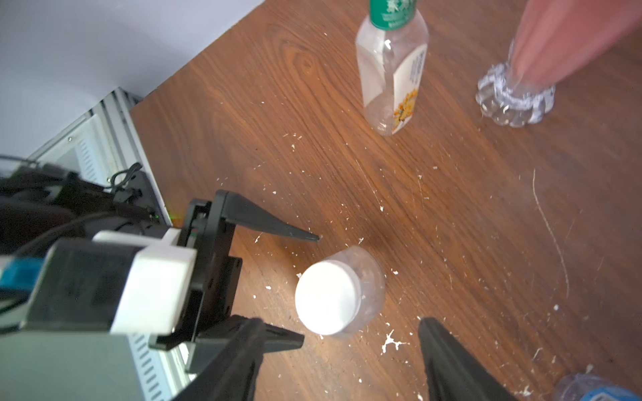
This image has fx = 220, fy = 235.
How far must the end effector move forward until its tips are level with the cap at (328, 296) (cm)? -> around 3.8 cm
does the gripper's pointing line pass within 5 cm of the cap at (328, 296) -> yes
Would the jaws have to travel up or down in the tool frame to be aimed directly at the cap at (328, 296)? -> down
